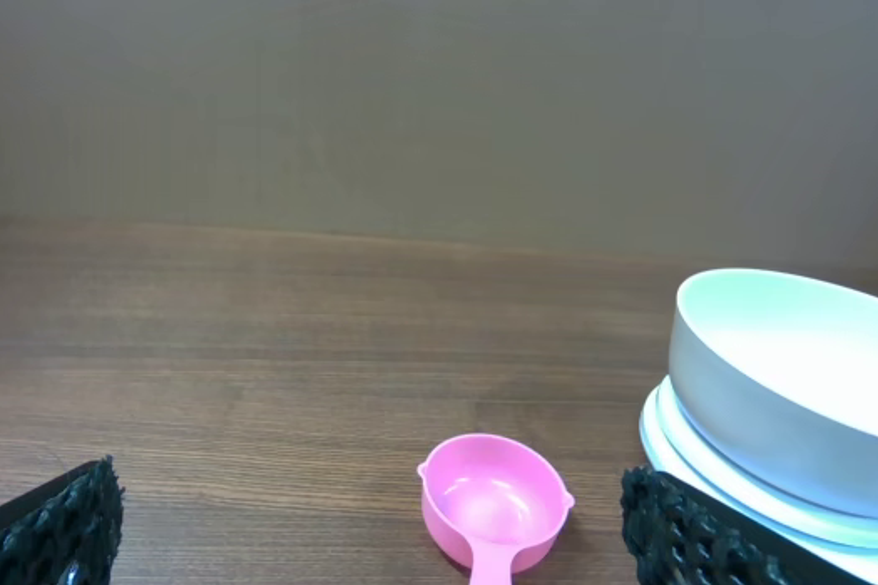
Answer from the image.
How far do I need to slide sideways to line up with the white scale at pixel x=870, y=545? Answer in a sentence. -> I need to move sideways to line up with the white scale at pixel x=870, y=545, and the move is 23.8 cm to the right.
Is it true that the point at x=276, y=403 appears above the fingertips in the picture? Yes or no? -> Yes.
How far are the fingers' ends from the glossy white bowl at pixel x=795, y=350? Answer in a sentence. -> The Euclidean distance from the gripper fingertips to the glossy white bowl at pixel x=795, y=350 is 37.8 cm.
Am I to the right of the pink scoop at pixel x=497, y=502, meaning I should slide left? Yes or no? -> no
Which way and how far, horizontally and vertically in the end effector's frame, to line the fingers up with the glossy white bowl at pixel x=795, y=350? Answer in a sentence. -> To center the glossy white bowl at pixel x=795, y=350 on the tool axis, the gripper moves 27.2 cm to the right and 11.4 cm down.
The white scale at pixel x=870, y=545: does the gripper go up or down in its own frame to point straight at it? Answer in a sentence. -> In gripper coordinates, the vertical direction toward the white scale at pixel x=870, y=545 is down.
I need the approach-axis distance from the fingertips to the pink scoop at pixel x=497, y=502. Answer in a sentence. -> In the gripper's forward direction, the gap from the tips to the pink scoop at pixel x=497, y=502 measures 15.0 cm.
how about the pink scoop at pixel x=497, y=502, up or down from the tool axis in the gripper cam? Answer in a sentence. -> In the wrist camera image, pointing straight at the pink scoop at pixel x=497, y=502 requires the gripper to move down.
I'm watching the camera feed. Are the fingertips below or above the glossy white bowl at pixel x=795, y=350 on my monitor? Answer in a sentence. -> The fingertips appear below the glossy white bowl at pixel x=795, y=350 in the image.
